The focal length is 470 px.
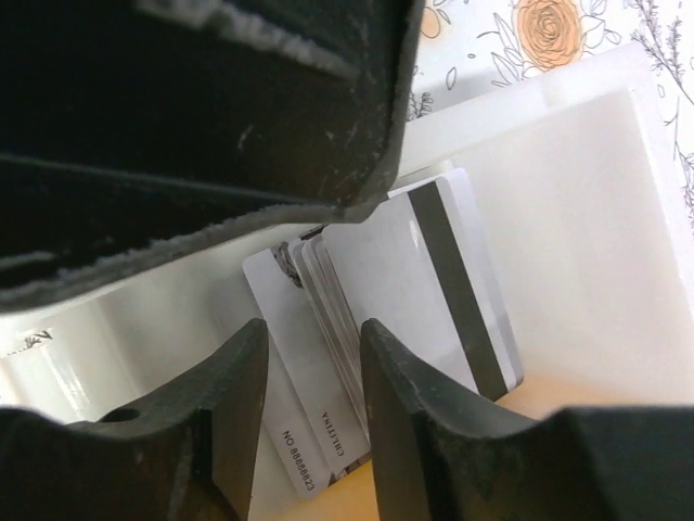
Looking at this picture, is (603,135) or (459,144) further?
(603,135)

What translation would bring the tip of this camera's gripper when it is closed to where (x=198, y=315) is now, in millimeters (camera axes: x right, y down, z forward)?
(-38, -2, 6)

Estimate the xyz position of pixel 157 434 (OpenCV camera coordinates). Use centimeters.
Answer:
(-2.1, 1.9, 5.0)

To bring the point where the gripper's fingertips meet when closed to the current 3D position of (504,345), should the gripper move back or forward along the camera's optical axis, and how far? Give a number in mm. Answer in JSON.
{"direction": "forward", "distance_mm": 34}

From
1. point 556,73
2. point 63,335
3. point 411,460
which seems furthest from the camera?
point 63,335

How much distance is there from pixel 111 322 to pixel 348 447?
94 mm

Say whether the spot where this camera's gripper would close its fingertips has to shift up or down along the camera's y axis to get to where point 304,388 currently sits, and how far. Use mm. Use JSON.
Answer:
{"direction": "down", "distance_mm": 25}

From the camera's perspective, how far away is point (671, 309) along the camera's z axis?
13.9 cm

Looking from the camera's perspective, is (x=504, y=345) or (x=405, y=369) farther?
(x=504, y=345)

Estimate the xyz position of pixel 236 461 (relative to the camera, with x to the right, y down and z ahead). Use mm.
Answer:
(-23, 41, 94)

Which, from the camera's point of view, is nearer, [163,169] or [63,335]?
[163,169]

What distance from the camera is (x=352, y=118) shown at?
6.4 centimetres

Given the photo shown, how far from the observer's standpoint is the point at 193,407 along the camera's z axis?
0.243ft

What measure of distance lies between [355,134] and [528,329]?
144mm

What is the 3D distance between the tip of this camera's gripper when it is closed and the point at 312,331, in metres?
0.018

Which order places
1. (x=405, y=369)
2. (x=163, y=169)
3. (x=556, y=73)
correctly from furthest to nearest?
(x=556, y=73)
(x=405, y=369)
(x=163, y=169)

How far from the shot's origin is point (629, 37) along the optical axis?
241 mm

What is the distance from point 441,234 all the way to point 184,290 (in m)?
0.093

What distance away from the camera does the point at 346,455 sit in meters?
0.170

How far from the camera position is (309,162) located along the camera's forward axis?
0.206 feet

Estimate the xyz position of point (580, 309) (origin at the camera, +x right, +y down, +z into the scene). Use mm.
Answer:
(79, 17, 164)

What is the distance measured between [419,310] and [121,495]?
0.132 meters

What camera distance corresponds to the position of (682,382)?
0.142 meters

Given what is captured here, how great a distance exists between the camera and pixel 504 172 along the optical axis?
0.172 m

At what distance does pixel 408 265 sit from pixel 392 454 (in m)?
0.092

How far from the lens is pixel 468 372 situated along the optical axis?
175 millimetres
